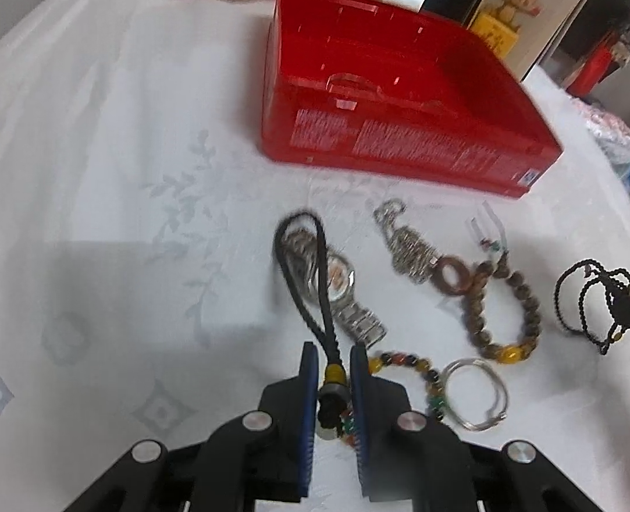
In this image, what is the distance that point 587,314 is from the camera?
248 millimetres

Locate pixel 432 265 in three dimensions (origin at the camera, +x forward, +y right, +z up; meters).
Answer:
(0.229, 0.078, -0.006)

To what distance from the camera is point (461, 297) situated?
0.225 meters

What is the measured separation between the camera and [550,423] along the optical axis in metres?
0.189

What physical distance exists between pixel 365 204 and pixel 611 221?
0.361m

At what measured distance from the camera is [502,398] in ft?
0.633

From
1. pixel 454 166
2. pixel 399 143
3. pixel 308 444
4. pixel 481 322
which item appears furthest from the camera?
pixel 454 166

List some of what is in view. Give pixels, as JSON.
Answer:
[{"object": "black cord", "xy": [317, 280]}]

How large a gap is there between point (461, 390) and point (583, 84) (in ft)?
8.409

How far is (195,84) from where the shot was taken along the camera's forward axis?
0.273 m

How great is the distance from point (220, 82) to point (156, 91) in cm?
5.7

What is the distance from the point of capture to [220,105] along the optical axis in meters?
0.265

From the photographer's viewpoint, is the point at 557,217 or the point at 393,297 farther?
the point at 557,217

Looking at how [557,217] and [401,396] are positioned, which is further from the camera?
[557,217]

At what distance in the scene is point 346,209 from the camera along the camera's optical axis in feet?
0.786

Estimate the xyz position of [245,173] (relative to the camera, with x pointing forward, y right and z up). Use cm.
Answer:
(23.5, -4.7, 5.6)

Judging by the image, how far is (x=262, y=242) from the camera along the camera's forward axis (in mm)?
211

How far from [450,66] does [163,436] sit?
0.483 m
